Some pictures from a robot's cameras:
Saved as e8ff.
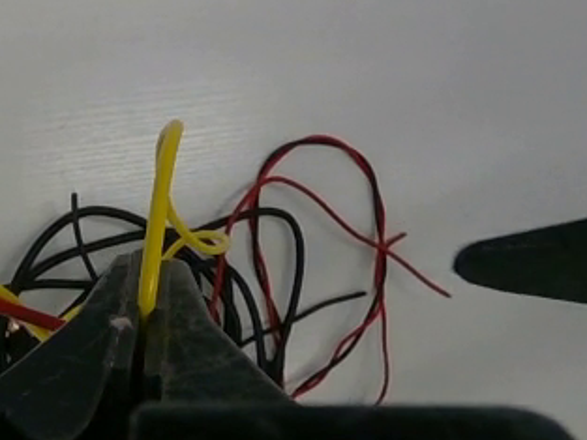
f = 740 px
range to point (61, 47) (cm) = 39
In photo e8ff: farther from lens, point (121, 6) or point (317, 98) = point (317, 98)
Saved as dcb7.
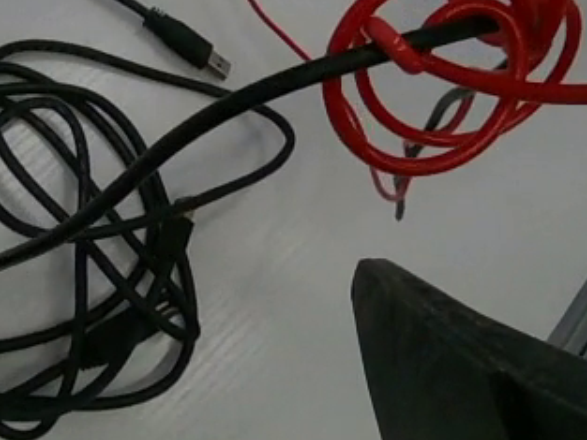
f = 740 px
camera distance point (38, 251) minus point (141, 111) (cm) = -5
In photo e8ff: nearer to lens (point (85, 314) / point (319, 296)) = point (85, 314)
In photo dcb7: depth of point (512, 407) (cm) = 9
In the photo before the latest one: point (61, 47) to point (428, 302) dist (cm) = 29
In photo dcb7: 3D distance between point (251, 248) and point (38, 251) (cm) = 11
